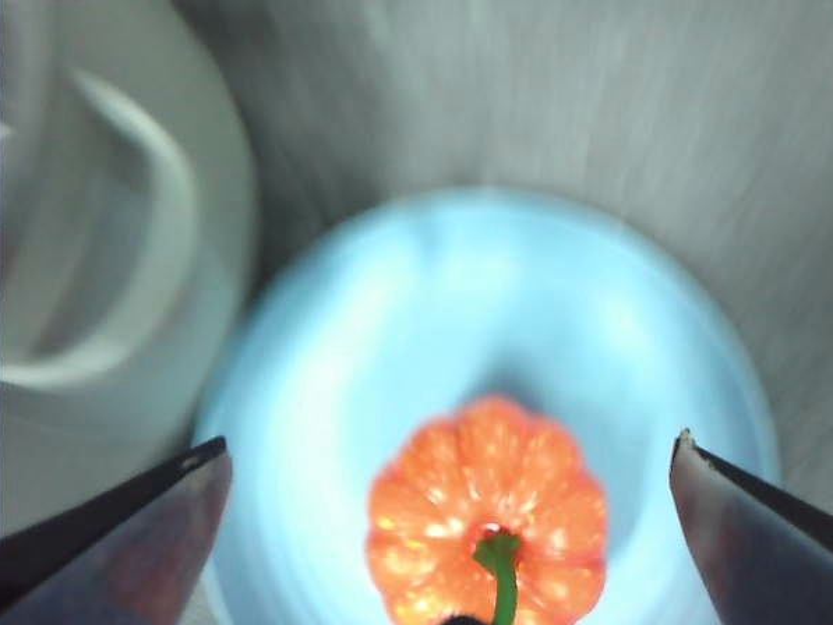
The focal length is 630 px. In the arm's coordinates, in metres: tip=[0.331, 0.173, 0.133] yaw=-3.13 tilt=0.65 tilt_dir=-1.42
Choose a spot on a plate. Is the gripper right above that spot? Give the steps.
Plate: at (456, 321)
Spot straight below the gripper: (470, 472)
Offset right in the image ≈ -0.009 m
Offset up in the image ≈ 0.063 m
Image right, in the arm's axes = (cos(yaw), sin(yaw)) = (cos(-3.13), sin(-3.13)) = (-1.000, -0.012)
Image up, in the arm's axes = (-sin(yaw), cos(yaw)) = (0.012, -1.000)
Move = offset right × image right + offset up × image up = -0.009 × (-1.000, -0.012) + 0.063 × (0.012, -1.000) = (0.010, -0.063) m
New position = tip + move = (0.331, 0.173) + (0.010, -0.063) = (0.341, 0.110) m
Length of the move = √(0.010² + (-0.063)²) = 0.064 m
Lined up (within 0.02 m)? 0.064 ≥ 0.02, so no
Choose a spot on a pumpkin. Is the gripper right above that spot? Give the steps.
Pumpkin: at (487, 523)
Spot straight below the gripper: (470, 472)
Offset right in the image ≈ 0.005 m
Offset up in the image ≈ -0.015 m
Image right, in the arm's axes = (cos(yaw), sin(yaw)) = (cos(-3.13), sin(-3.13)) = (-1.000, -0.012)
Image up, in the arm's axes = (-sin(yaw), cos(yaw)) = (0.012, -1.000)
Move = offset right × image right + offset up × image up = 0.005 × (-1.000, -0.012) + (-0.015) × (0.012, -1.000) = (-0.005, 0.015) m
New position = tip + move = (0.331, 0.173) + (-0.005, 0.015) = (0.326, 0.188) m
Length of the move = √((-0.005)² + 0.015²) = 0.016 m
Lined up (within 0.02 m)? 0.016 < 0.02, so yes
